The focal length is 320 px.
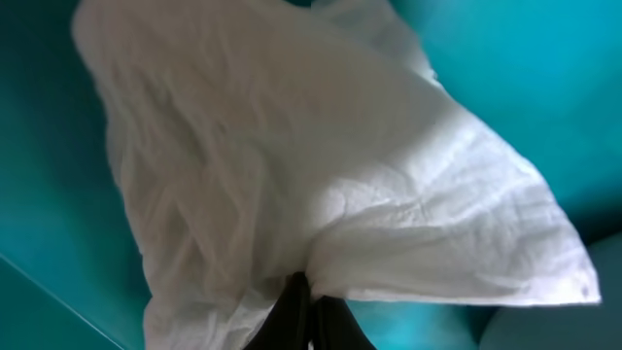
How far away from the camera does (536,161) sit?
7.6 centimetres

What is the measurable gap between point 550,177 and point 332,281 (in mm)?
63

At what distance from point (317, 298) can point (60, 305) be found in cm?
9.0

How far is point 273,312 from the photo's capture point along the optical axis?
0.068m

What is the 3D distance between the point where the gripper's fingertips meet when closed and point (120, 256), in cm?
5.8

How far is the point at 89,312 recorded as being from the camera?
10.7 cm

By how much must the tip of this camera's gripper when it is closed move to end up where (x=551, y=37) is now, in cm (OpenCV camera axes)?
(4.7, -6.0, -3.5)

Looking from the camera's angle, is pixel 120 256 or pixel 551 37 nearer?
pixel 551 37

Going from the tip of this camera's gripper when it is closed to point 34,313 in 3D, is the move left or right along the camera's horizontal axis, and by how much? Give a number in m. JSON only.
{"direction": "left", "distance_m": 0.091}

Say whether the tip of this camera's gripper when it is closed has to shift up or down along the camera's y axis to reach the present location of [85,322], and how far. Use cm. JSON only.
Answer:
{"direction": "down", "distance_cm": 1.8}

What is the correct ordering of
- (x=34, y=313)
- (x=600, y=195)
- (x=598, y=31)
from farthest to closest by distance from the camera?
(x=34, y=313), (x=600, y=195), (x=598, y=31)

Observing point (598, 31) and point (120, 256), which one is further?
point (120, 256)

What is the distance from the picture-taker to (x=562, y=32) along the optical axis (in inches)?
2.36

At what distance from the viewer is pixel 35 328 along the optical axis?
106mm

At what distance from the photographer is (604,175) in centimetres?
7.8

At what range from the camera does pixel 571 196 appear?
3.22 inches

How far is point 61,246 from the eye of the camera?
0.292 feet

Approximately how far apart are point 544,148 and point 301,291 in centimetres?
6.8

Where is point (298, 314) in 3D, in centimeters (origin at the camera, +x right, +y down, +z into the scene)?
(-0.3, 2.9, 6.7)

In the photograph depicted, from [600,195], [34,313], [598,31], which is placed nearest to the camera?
[598,31]

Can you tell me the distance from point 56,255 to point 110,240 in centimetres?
1.6

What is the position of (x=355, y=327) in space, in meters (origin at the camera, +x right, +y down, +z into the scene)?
(0.008, 0.030, 0.062)

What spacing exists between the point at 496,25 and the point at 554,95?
2.2 cm

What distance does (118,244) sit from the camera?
0.303 feet

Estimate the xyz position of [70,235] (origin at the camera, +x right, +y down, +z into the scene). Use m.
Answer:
(-0.068, 0.017, 0.087)
